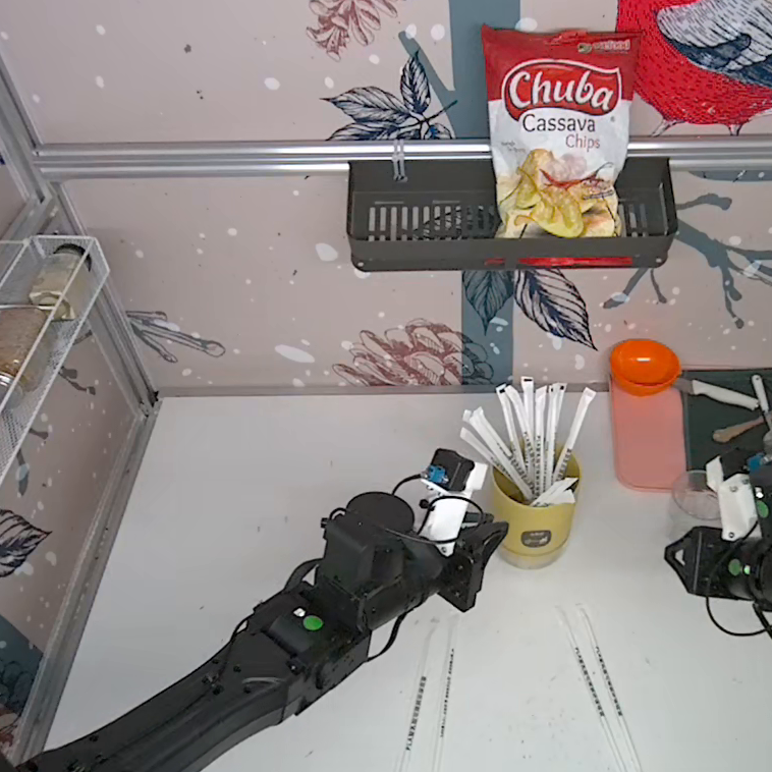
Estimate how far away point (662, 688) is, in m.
0.904
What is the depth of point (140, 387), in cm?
123.6
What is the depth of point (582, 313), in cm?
119.7
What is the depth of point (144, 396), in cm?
124.9
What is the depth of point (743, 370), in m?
1.237
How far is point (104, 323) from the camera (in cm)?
113.0
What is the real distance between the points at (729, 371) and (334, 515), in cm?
87.2
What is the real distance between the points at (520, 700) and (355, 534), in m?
0.423
